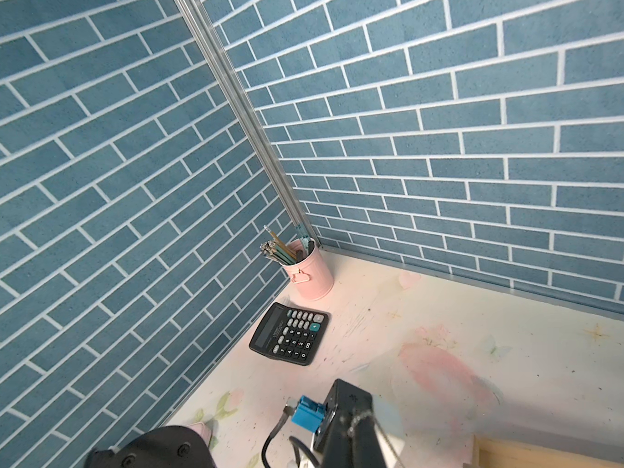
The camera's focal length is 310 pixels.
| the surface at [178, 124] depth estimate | 68 cm |
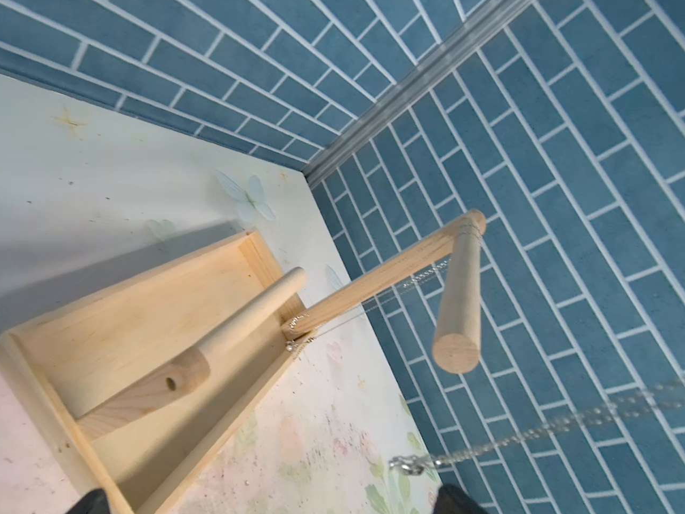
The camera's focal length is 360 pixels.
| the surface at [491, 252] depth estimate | 64 cm |
